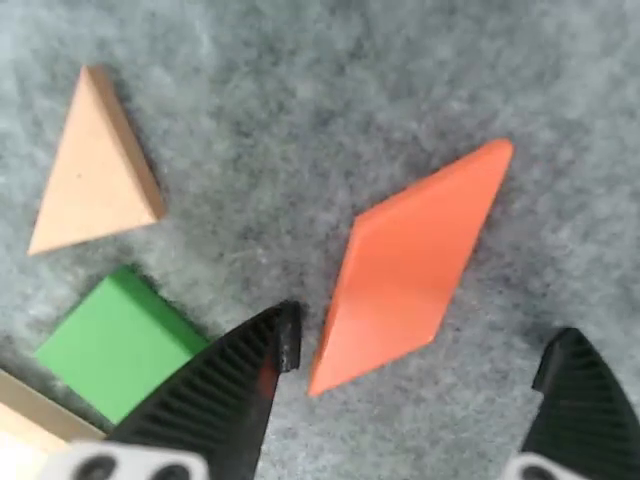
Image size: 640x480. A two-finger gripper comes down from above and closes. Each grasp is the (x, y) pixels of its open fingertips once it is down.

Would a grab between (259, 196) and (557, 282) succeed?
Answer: Yes

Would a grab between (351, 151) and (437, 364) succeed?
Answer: No

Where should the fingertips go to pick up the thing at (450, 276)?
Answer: [[274, 242], [522, 292]]

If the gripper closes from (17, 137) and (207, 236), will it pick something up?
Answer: Yes

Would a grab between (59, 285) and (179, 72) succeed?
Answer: No

